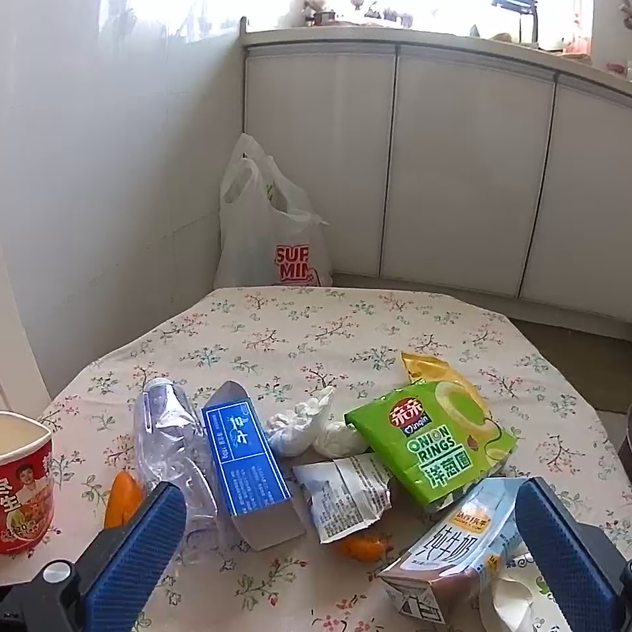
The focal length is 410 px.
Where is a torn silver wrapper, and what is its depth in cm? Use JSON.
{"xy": [349, 494], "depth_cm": 27.4}
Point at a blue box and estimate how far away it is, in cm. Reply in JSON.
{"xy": [247, 464], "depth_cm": 26.4}
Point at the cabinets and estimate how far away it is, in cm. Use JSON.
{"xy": [465, 173], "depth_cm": 93.5}
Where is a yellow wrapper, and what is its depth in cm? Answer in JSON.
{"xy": [425, 365], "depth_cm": 43.8}
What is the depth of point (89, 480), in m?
0.30
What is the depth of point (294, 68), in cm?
83.8
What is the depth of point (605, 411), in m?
0.83
